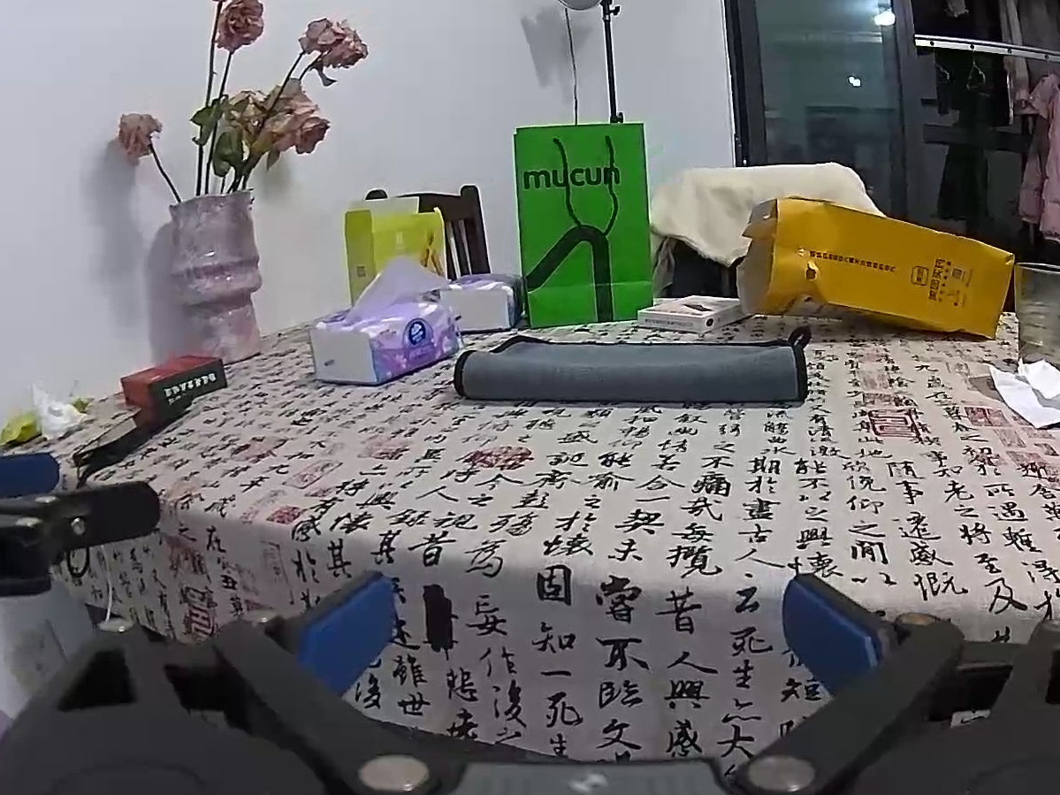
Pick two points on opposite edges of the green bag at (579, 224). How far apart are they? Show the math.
True size ≈ 16.7 cm
Edge pixels: (519, 228), (647, 220)
Size in pixels = √((647 − 519)² + (228 − 220)²) = 128 px
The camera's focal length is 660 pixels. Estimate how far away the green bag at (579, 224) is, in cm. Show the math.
Depth = focal length × true size / size in pixels = 660 × 16.7 / 128 = 86.1 cm
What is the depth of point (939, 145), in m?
2.836
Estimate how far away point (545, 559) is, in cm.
30.2
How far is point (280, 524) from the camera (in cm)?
35.0
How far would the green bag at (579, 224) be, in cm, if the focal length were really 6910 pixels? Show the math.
Depth = focal length × true size / size in pixels = 6910 × 16.7 / 128 = 901.5 cm
